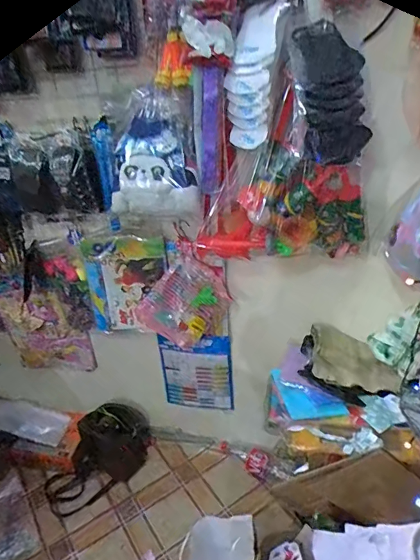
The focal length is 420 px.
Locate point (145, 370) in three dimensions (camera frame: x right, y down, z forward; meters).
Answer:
(-0.237, 0.334, 1.556)

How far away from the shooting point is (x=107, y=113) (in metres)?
0.955

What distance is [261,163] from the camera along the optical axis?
90.8 cm

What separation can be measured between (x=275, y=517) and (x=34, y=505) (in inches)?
33.13

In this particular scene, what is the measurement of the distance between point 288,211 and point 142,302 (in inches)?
21.52

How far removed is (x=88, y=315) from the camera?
140.7 cm

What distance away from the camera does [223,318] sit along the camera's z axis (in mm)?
1309

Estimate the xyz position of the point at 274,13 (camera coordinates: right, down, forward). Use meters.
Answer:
(0.124, -0.511, 0.810)

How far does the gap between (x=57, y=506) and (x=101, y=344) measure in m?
0.587

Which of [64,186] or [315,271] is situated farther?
[315,271]

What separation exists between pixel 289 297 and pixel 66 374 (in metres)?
0.911

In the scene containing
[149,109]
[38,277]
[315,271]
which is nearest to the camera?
[149,109]

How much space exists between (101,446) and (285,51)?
150.9 centimetres

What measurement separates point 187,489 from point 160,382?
38.7 cm

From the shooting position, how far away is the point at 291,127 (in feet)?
2.832

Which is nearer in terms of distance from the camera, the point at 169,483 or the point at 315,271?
the point at 315,271

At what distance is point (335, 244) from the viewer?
3.343 feet

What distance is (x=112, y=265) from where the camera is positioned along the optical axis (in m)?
1.249

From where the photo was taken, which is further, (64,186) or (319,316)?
(319,316)

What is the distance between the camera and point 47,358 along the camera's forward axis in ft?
5.137

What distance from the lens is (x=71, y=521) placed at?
4.794 ft

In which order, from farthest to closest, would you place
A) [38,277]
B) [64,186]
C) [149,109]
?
[38,277] > [64,186] > [149,109]

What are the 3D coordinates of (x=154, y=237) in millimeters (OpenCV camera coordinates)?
(-157, -119, 1197)
